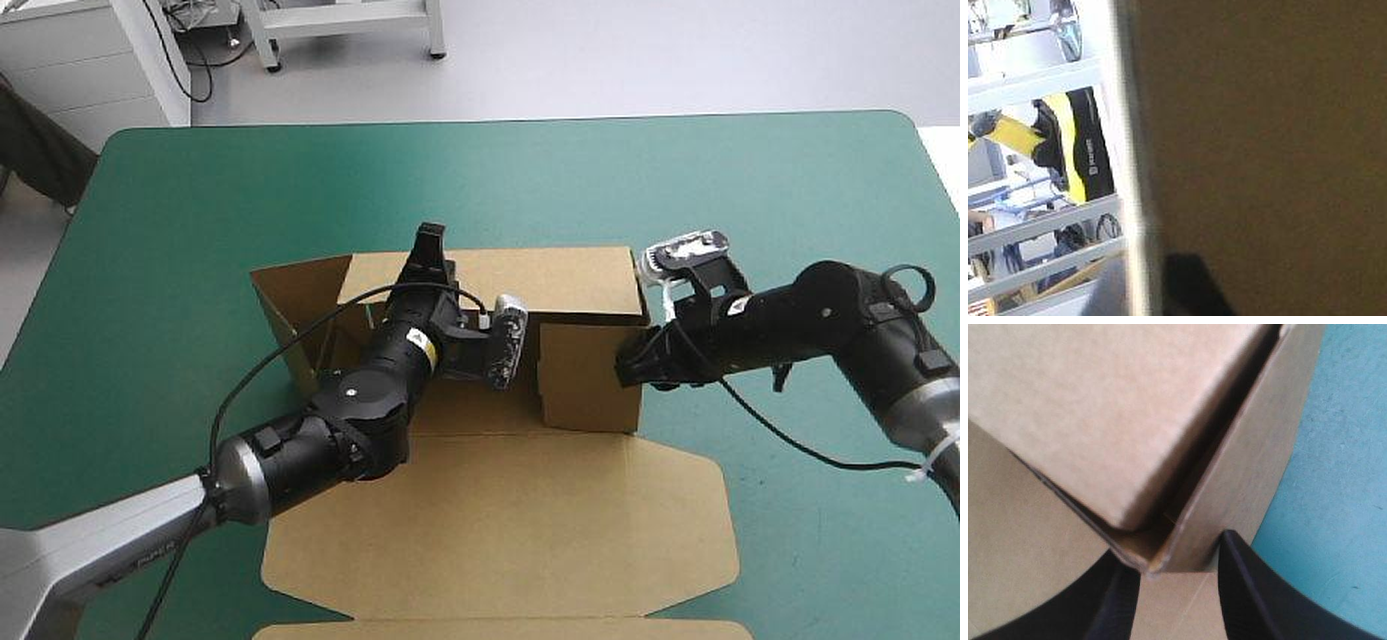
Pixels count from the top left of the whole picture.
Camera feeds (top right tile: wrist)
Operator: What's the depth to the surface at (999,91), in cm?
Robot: The depth is 166.9cm.
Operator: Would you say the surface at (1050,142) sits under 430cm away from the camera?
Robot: yep
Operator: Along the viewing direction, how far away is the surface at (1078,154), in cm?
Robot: That's 313.7cm.
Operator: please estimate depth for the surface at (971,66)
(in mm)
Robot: Approximately 3767mm.
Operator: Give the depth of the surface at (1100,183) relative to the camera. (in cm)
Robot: It's roughly 320.1cm from the lens.
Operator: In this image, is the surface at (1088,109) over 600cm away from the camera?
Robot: nope
